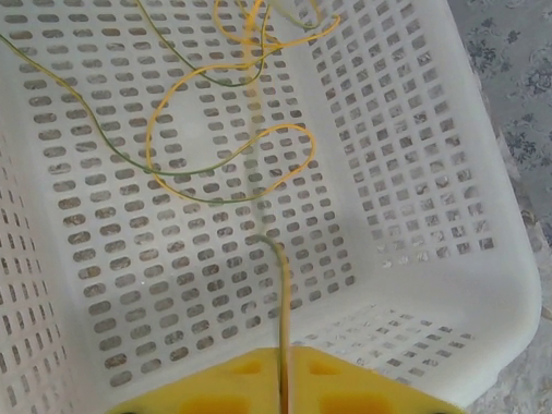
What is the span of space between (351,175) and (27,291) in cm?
20.9

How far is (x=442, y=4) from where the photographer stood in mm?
244

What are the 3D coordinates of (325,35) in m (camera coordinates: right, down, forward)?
(0.034, -0.119, 0.297)

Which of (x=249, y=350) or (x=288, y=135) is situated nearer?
(x=249, y=350)

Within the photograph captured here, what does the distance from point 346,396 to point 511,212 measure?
206 millimetres

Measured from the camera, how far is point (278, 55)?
31.1 centimetres

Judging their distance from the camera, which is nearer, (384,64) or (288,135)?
(384,64)

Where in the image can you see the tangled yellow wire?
(150, 143)

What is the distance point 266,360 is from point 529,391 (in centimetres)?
39.1

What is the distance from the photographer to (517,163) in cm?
50.0

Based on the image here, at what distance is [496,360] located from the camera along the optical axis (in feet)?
0.679

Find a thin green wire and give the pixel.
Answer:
(283,308)

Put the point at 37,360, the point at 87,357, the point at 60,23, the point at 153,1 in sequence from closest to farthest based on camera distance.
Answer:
the point at 37,360 < the point at 87,357 < the point at 60,23 < the point at 153,1

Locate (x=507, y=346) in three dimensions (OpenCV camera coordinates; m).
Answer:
(0.117, 0.071, 0.213)

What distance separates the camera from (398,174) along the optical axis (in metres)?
0.280

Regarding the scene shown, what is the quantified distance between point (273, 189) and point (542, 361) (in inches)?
12.22

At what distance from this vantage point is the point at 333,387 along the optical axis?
7.1 cm

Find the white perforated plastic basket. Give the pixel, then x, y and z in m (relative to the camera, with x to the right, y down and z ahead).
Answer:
[415, 166], at (0.087, -0.026, 0.268)

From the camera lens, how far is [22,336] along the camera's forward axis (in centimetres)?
15.4

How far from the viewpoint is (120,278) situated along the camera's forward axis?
228 mm
